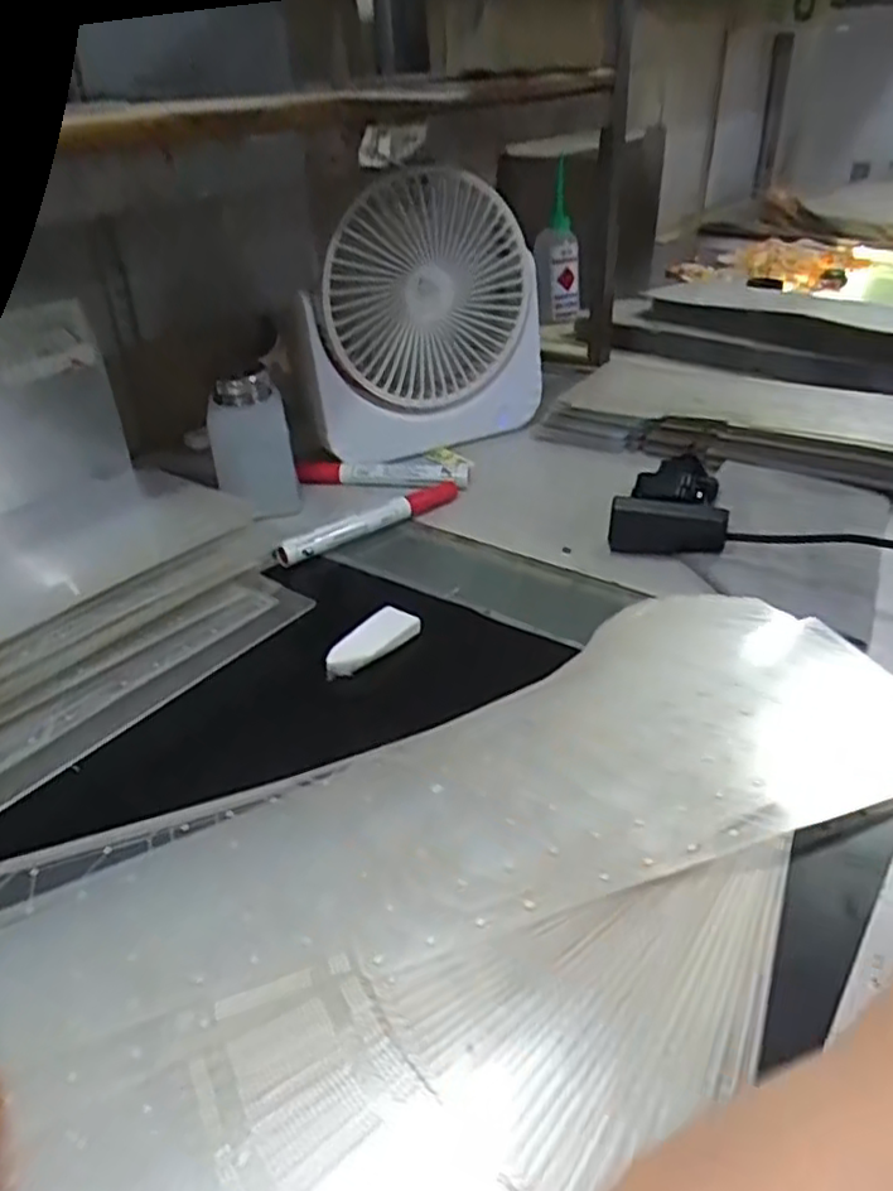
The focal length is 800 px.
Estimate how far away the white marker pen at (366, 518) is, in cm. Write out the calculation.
Opposite edges: (275, 558), (457, 487)
Real size parallel to the image plane ≈ 13.3 cm
Size in pixels = √((457 - 275)² + (558 - 487)²) = 195 px
Depth = focal length · real size / size in pixels = 800 · 13.3 / 195 = 54.6 cm
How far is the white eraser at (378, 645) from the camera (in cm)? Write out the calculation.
Opposite edges: (326, 674), (418, 617)
Real size parallel to the image plane ≈ 5.8 cm
Size in pixels = √((418 - 326)² + (674 - 617)²) = 108 px
Depth = focal length · real size / size in pixels = 800 · 5.8 / 108 = 43.0 cm
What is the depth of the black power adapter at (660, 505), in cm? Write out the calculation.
Opposite edges: (610, 512), (728, 512)
Real size parallel to the image plane ≈ 7.5 cm
Size in pixels = 728 - 610 = 118 px
Depth = focal length · real size / size in pixels = 800 · 7.5 / 118 = 50.8 cm
